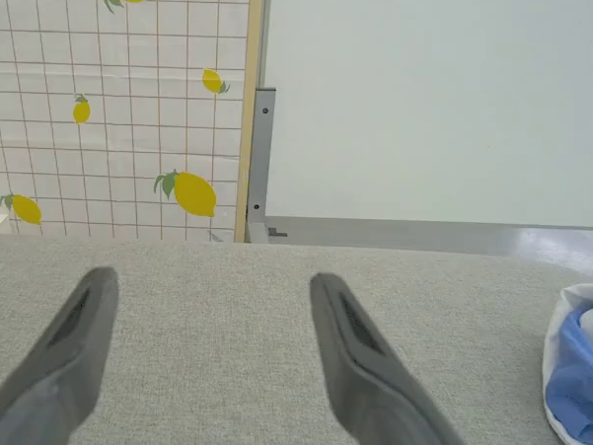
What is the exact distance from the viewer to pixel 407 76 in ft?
3.449

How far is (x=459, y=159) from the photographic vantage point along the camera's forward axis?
1.150 metres

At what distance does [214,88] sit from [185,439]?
706 mm

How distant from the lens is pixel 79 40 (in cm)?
76.6

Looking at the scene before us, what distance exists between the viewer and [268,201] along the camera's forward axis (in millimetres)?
1130

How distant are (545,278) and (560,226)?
2.985ft

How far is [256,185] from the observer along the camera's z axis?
1064 mm

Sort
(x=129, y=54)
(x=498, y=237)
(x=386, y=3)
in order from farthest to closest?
(x=498, y=237) → (x=386, y=3) → (x=129, y=54)

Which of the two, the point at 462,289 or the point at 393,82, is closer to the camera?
the point at 462,289

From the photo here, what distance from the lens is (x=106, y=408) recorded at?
0.227 m

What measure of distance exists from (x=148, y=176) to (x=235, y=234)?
0.682ft

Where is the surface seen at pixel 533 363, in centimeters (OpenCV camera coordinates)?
(14.4, 8.8, 32.9)

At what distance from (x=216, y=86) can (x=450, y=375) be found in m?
0.664

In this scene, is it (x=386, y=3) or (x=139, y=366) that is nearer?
(x=139, y=366)

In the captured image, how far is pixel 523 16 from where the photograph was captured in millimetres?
1035

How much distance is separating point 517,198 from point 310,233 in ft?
1.539

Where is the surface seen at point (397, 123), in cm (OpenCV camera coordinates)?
(20.7, -20.7, 109.4)

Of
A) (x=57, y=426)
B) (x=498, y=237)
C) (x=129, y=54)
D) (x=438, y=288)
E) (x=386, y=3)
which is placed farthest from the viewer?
(x=498, y=237)

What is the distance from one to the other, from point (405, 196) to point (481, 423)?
93.0 centimetres

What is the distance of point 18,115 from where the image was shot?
80.3cm

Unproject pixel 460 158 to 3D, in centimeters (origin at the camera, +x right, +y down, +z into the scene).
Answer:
(34.8, -13.7, 114.8)

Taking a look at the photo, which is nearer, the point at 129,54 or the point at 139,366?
the point at 139,366

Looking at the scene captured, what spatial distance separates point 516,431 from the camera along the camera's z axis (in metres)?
0.268
